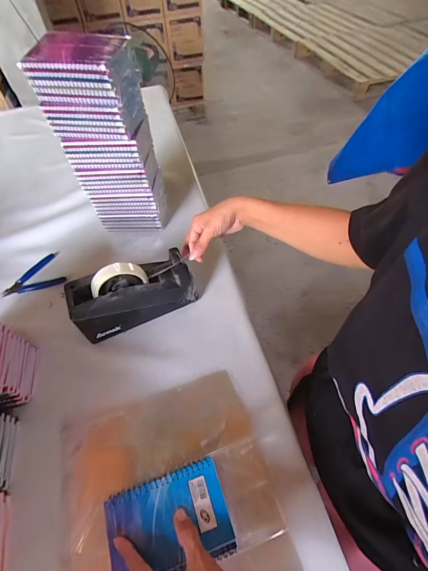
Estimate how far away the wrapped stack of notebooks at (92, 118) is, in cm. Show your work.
Edges: (60, 31), (160, 229)
Actual size ≈ 40.1 cm
Apparent size = √((160 − 60)² + (229 − 31)²) = 222 px
Focal length ≈ 310 px
Depth = focal length × actual size ÷ apparent size = 310 × 40.1 ÷ 222 = 56.0 cm
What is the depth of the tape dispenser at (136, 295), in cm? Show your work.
Edges: (69, 318), (188, 268)
Actual size ≈ 21.5 cm
Apparent size = √((188 − 69)² + (318 − 268)²) = 129 px
Depth = focal length × actual size ÷ apparent size = 310 × 21.5 ÷ 129 = 51.7 cm
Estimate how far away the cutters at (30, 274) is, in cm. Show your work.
Edges: (2, 296), (64, 276)
Actual size ≈ 13.3 cm
Apparent size = √((64 − 2)² + (296 − 276)²) = 65 px
Depth = focal length × actual size ÷ apparent size = 310 × 13.3 ÷ 65 = 63.4 cm
